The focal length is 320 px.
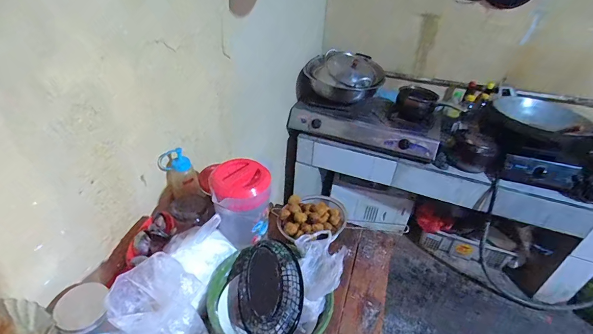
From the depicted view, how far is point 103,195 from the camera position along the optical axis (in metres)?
0.651

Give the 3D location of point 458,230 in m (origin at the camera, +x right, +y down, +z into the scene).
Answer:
(0.895, 0.348, 1.764)

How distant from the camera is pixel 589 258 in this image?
1495 millimetres

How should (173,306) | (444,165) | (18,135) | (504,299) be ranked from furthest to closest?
(504,299) → (444,165) → (173,306) → (18,135)

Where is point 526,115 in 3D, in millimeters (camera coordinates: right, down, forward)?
(1248, -281, 1730)

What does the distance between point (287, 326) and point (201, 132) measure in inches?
22.96

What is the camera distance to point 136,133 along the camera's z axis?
0.709 metres

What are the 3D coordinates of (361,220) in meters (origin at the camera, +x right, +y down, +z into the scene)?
(0.385, 0.318, 1.904)

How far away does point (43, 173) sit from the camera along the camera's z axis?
535mm

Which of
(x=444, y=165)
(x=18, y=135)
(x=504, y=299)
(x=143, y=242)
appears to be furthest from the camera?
(x=504, y=299)

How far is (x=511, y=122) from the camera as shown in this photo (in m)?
1.499

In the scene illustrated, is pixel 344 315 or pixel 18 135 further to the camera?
pixel 344 315

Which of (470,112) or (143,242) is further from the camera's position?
(470,112)

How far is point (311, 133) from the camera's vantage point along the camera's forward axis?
1612mm

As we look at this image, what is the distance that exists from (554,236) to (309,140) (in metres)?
1.310

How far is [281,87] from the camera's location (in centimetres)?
172.9

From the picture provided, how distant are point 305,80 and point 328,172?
1.612 feet

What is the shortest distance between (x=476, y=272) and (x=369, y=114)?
105.9cm

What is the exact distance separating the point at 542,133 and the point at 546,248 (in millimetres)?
638

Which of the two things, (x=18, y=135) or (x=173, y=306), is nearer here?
(x=18, y=135)

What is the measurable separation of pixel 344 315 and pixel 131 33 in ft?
2.403

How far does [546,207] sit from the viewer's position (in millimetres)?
1435

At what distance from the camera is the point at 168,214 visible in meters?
0.734
